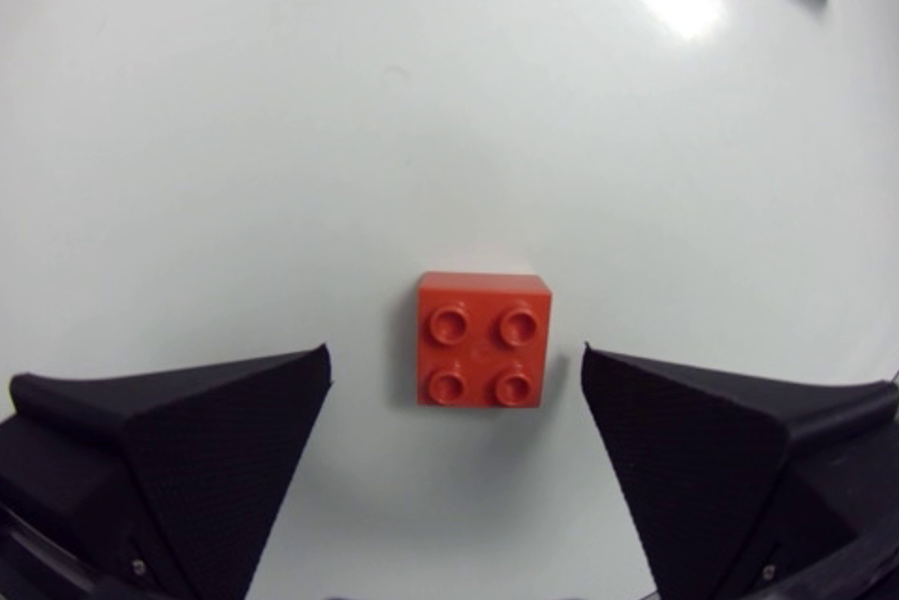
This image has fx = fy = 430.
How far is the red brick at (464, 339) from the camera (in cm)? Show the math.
Real size ≈ 3.1 cm
Endpoints: (418, 338), (546, 342)
Size in the image = √((546 − 418)² + (342 − 338)²) = 128 px
Depth = focal length × real size / size in the image = 430 × 3.1 / 128 = 10.4 cm
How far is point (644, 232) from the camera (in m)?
0.115
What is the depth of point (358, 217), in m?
0.116
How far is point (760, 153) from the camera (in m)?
0.110
